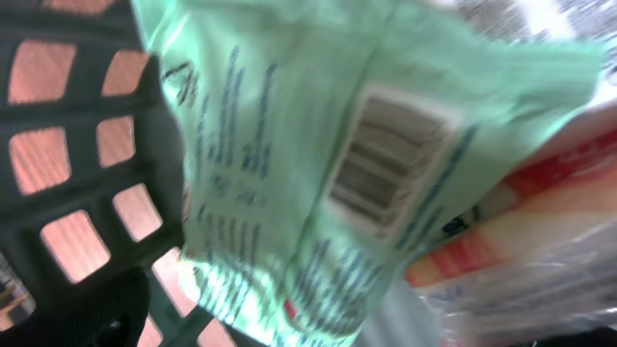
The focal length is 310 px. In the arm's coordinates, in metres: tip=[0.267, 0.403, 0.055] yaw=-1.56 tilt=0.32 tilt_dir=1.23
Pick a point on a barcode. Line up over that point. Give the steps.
Barcode: at (388, 160)
Going straight down, the gripper lands at: (306, 285)
Gap right in the picture ≈ 0.022 m
Gap up in the picture ≈ 0.047 m
Picture right, in the arm's axes = (cos(yaw), sin(yaw)) = (cos(-1.56), sin(-1.56)) = (0.011, -1.000)
Picture up, in the arm's axes = (-sin(yaw), cos(yaw)) = (1.000, 0.011)
Move = gap right · picture right + gap up · picture up = 0.022 · (0.011, -1.000) + 0.047 · (1.000, 0.011) = (0.047, -0.021) m
Target = tip + move = (0.267, 0.403) + (0.047, -0.021) = (0.314, 0.382) m
Distance to move = √(0.047² + (-0.021)²) = 0.051 m
Lined up already (within 0.02 m)? 0.051 ≥ 0.02, so no
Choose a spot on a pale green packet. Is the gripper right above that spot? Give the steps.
Pale green packet: at (361, 115)
Going straight down, the gripper lands at: (306, 285)
Gap right in the picture ≈ 0.016 m
Gap up in the picture ≈ 0.055 m
Picture right, in the arm's axes = (cos(yaw), sin(yaw)) = (cos(-1.56), sin(-1.56)) = (0.011, -1.000)
Picture up, in the arm's axes = (-sin(yaw), cos(yaw)) = (1.000, 0.011)
Move = gap right · picture right + gap up · picture up = 0.016 · (0.011, -1.000) + 0.055 · (1.000, 0.011) = (0.055, -0.015) m
Target = tip + move = (0.267, 0.403) + (0.055, -0.015) = (0.322, 0.388) m
Distance to move = √(0.055² + (-0.015)²) = 0.057 m
Lined up (within 0.02 m)? 0.057 ≥ 0.02, so no
